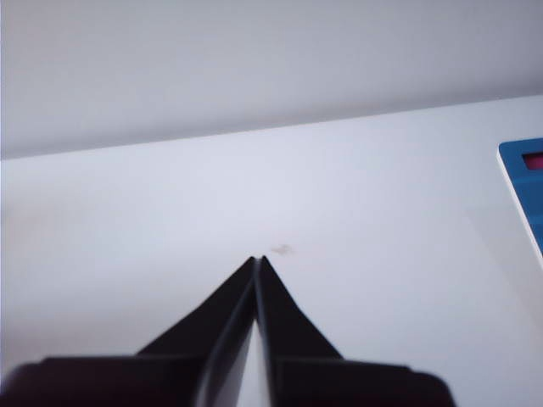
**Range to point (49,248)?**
44.9 cm.

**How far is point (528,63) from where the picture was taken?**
50.3 cm.

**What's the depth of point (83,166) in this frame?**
54.1 cm.

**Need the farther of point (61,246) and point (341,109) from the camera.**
Point (341,109).

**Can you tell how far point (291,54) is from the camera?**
49.0 cm.

